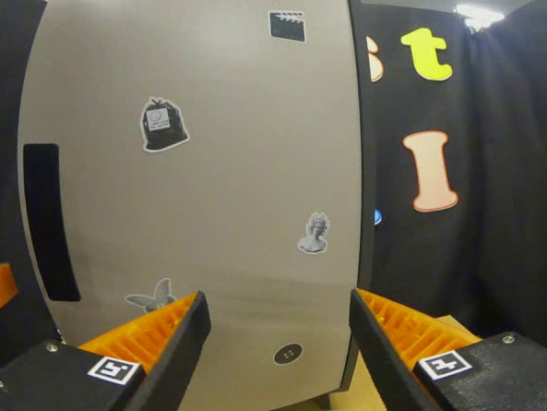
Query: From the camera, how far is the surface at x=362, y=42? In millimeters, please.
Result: 288 millimeters
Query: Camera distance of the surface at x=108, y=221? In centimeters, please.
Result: 19.7 centimeters
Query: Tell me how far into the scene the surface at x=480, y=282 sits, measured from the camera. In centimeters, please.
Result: 79.3 centimeters
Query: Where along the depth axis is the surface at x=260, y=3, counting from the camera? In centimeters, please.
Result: 22.6 centimeters
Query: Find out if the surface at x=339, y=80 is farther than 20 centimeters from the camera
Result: Yes
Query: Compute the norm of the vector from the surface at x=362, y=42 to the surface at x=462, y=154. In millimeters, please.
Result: 783 millimeters
